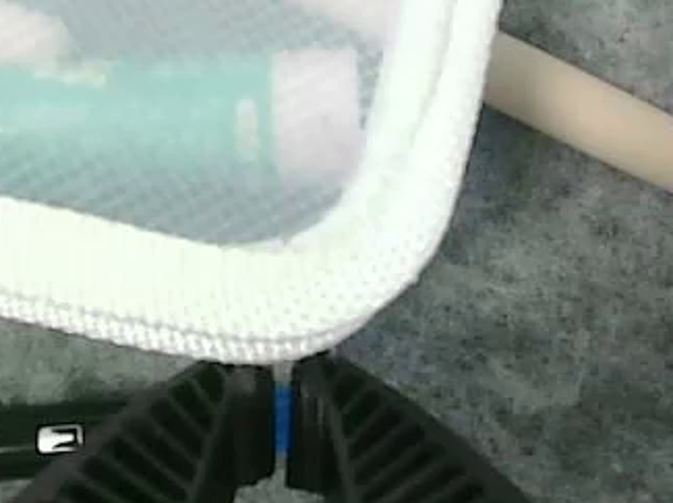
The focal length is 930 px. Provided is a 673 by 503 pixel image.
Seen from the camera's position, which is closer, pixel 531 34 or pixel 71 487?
pixel 71 487

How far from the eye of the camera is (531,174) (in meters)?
0.144

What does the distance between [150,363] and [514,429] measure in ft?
0.181

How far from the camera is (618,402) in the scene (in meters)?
0.139

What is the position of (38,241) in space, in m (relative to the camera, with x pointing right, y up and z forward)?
(-0.035, 0.001, 0.110)

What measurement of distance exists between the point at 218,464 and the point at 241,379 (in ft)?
0.040

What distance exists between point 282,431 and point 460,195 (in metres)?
0.046

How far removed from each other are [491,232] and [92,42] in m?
0.068

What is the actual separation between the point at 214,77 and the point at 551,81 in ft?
0.164

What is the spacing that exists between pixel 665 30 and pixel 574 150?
0.081 feet

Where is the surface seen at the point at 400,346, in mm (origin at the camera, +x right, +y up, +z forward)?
(10, -14, 141)

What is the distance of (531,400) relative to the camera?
0.140 m

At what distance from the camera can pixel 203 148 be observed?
135 millimetres

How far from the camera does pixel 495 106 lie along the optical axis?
0.141 meters

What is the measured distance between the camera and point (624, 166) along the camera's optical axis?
0.453ft

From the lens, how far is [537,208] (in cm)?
14.3

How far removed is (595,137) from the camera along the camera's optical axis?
0.445 ft

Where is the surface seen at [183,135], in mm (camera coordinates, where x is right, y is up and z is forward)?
(-22, 17, 135)

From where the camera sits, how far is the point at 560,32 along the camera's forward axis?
0.147 metres

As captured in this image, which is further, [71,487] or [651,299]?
[651,299]
